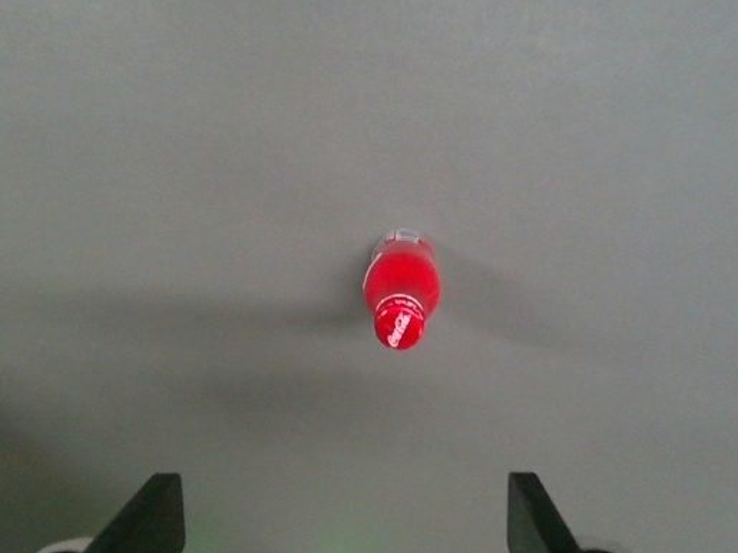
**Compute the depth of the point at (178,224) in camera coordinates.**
It's roughly 47.4 centimeters from the lens.

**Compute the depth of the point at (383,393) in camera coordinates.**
It's roughly 50.2 centimeters from the lens.

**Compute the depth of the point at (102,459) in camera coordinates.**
It's roughly 53.2 centimeters from the lens.

